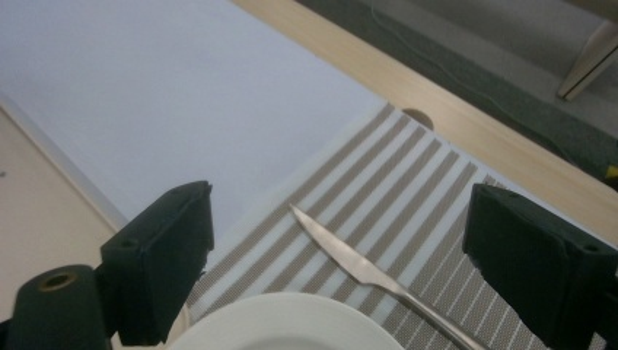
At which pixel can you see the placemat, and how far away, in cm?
(407, 190), 32.1 cm

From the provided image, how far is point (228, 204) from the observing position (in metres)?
0.298

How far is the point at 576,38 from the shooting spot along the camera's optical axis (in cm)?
135.6

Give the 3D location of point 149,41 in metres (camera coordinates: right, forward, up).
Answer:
(-0.200, 0.396, 0.168)

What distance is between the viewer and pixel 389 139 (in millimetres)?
351

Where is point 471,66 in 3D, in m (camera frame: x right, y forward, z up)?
(0.628, 1.214, 0.418)

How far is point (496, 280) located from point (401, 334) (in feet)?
0.662

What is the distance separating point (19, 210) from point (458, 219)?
15.75 inches

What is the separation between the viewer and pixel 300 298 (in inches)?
9.03

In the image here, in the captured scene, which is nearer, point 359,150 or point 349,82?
point 359,150

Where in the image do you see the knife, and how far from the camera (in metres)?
[365,274], 0.274 metres

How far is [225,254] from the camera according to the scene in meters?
0.275

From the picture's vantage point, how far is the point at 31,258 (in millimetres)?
256

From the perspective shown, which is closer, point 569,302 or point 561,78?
point 569,302

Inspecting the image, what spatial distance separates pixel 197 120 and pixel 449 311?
307mm

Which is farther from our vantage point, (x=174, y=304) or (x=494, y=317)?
(x=494, y=317)

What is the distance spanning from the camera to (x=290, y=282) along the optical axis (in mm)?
267

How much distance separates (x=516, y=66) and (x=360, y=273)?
52.50 inches

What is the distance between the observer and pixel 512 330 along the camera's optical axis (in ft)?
0.861
